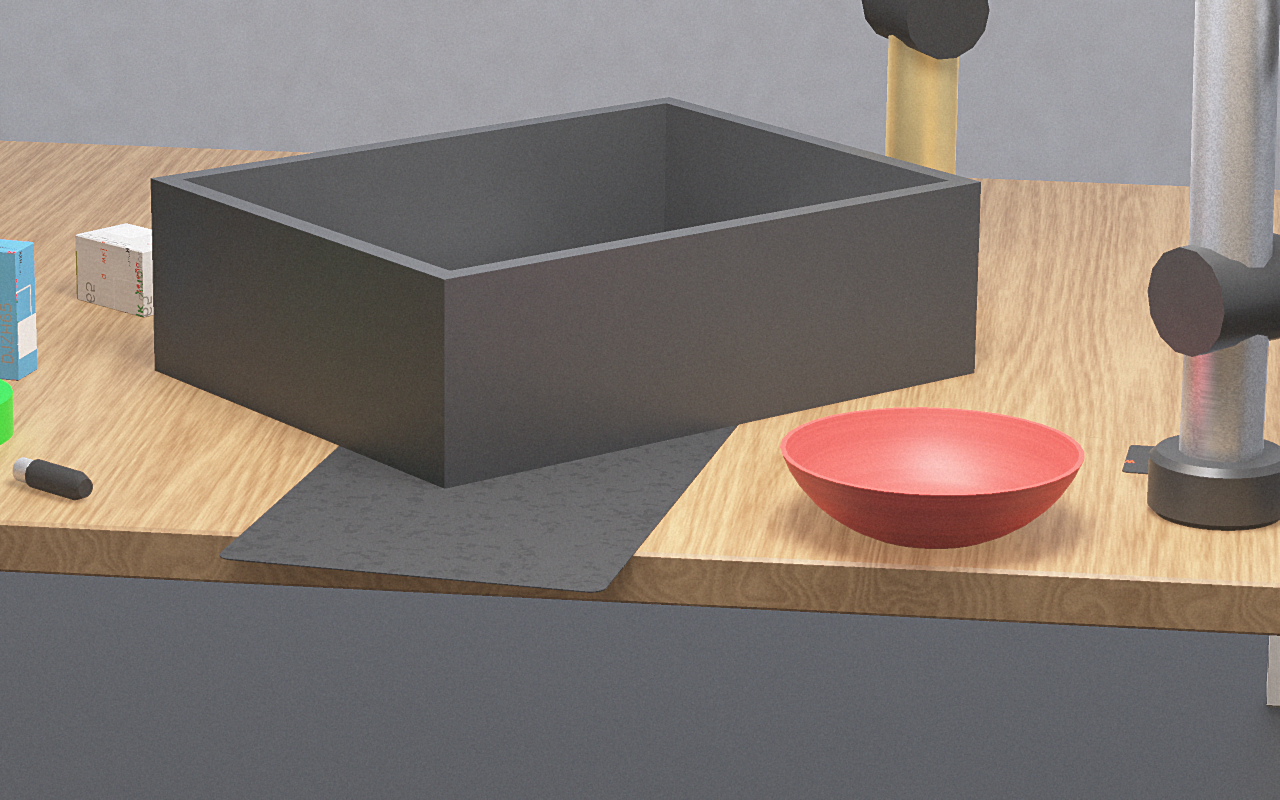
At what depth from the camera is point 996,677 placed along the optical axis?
4080 millimetres

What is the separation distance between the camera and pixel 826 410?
2522 millimetres

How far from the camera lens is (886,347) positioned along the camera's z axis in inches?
100.40

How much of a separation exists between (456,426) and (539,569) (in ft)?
0.52

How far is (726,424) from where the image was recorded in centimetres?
248.3

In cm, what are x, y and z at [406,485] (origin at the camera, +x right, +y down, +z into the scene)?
(-13.0, 4.8, 236.7)

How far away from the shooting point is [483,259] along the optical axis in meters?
2.71

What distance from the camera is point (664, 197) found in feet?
9.16

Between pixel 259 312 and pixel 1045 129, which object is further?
pixel 1045 129

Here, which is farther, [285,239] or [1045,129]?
[1045,129]

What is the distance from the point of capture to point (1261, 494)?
230.1 cm

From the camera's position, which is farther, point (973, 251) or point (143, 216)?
point (143, 216)

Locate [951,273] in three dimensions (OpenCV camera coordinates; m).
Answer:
(0.188, -0.076, 2.570)

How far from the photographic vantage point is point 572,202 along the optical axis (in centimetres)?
274.4

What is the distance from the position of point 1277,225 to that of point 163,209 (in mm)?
850

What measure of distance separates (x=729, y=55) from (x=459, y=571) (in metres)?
3.34

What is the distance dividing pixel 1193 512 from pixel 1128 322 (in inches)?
17.08
